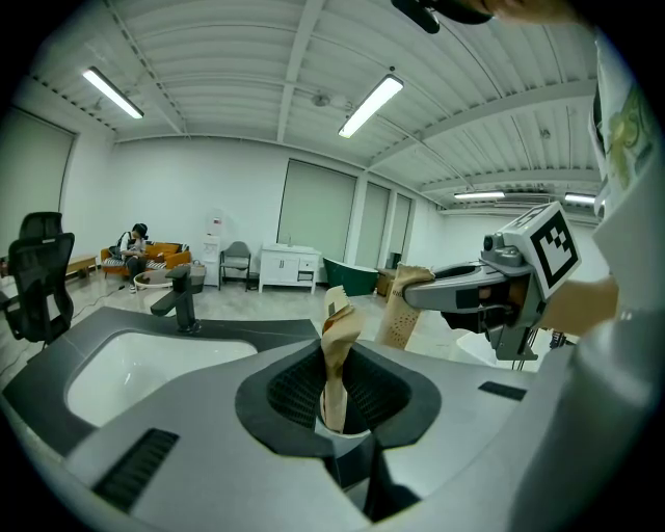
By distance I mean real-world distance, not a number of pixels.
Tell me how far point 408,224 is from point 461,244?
2.021 meters

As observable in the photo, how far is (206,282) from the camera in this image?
2.446 m

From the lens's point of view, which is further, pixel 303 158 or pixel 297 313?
pixel 303 158

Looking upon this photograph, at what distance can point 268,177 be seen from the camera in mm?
2881

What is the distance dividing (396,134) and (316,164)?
180.5 centimetres

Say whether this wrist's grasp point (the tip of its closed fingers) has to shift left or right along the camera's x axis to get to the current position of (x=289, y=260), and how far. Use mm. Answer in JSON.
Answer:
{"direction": "left", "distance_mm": 815}

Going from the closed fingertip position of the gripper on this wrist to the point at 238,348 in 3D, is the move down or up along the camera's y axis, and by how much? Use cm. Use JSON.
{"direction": "down", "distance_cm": 17.8}

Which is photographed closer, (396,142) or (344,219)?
(396,142)

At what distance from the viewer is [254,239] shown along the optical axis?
3.015m

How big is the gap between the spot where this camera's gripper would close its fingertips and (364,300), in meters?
3.309

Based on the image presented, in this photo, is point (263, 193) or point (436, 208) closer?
point (263, 193)

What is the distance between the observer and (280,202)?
307.7 centimetres

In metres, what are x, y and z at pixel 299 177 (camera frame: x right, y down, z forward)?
(-0.752, -1.933, 3.177)

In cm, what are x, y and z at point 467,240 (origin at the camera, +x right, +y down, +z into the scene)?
(436.8, -78.8, 424.1)

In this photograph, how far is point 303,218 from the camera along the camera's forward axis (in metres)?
3.401

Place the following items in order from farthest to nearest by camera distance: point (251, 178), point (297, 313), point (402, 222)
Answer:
point (402, 222) → point (251, 178) → point (297, 313)

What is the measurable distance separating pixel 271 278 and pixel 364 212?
2808 mm

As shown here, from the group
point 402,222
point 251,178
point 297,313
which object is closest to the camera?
point 297,313

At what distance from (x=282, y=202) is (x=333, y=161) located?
5.041ft

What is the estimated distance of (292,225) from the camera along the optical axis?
333.8 cm

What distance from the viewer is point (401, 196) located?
4309 mm

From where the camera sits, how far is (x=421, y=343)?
6.180 feet

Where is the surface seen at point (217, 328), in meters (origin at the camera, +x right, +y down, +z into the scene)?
(-0.360, 0.200, 0.403)

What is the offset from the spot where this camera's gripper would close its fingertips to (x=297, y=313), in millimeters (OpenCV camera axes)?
(-549, 678, 2157)

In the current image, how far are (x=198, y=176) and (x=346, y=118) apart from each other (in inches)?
117.44

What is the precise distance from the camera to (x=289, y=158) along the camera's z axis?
2962mm

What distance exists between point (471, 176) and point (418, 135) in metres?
1.896
